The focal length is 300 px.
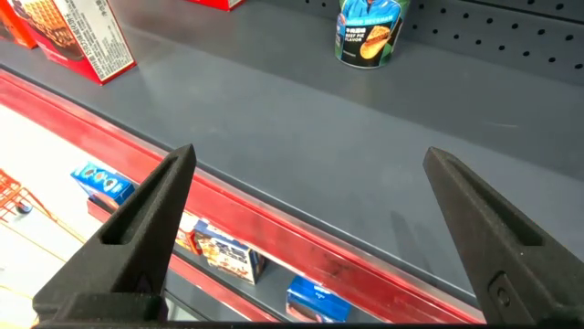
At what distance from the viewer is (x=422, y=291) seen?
0.189 metres

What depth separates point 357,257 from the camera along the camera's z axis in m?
0.205

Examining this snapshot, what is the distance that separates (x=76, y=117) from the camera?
29.3 cm

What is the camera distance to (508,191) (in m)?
0.242

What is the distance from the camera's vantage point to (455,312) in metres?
0.183

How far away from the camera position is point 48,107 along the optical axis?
305mm

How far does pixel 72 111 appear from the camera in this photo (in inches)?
11.67

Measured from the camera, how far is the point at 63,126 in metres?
0.309
